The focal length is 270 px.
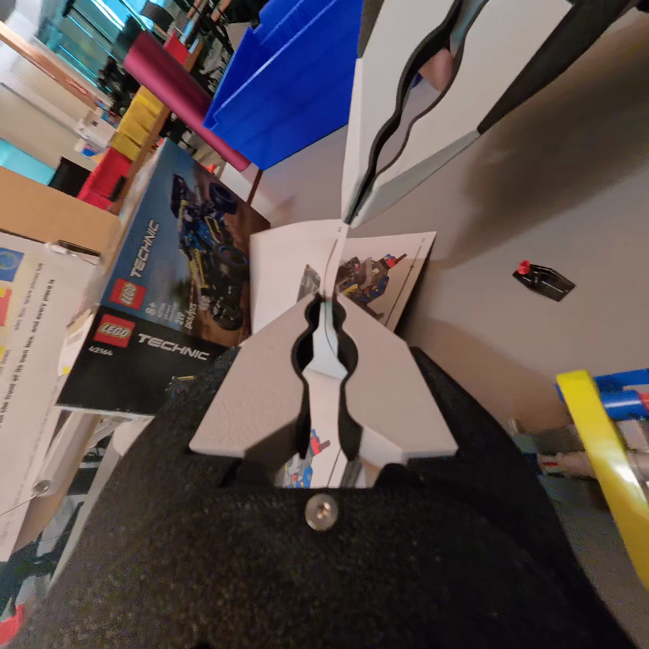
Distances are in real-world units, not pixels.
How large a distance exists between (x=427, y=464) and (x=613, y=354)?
0.434 ft

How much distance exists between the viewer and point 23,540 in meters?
0.244

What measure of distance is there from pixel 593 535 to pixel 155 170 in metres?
0.378

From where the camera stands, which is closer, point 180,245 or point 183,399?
point 183,399

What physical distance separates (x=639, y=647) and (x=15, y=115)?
323.86 inches

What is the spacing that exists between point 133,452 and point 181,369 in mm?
184

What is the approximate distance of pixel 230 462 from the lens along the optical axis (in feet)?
0.203

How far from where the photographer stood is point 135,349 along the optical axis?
8.09 inches

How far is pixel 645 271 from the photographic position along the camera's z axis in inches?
5.19

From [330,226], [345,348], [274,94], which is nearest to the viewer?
[345,348]

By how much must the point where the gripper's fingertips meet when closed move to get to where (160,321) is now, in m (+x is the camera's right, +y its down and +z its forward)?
(-0.134, 0.012, 0.070)

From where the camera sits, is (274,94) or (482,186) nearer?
(482,186)

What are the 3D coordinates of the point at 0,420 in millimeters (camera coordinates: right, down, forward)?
(-292, 87, 246)

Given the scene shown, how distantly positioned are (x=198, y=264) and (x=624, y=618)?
0.329m

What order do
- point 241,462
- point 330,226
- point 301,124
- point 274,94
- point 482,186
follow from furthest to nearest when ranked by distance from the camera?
1. point 301,124
2. point 274,94
3. point 482,186
4. point 330,226
5. point 241,462

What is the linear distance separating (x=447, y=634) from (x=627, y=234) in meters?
0.195

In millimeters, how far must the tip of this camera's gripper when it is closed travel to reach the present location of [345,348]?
57

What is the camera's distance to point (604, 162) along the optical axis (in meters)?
0.158

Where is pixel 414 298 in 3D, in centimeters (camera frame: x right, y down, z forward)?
(6.7, -1.9, 20.3)

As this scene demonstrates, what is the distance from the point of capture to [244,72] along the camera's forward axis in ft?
1.415

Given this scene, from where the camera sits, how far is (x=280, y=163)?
1.399ft

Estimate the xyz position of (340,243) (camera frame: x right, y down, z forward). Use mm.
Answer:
(9, -44, 148)

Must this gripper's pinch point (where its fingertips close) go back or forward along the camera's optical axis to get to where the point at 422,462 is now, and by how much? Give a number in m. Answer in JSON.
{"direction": "back", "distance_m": 0.090}

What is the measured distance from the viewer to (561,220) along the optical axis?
0.161m

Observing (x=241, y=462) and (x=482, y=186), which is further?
(x=482, y=186)

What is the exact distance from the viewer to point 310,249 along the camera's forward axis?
0.536ft

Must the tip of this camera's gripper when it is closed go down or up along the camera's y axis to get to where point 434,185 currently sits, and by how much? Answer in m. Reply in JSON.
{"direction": "up", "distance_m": 0.102}
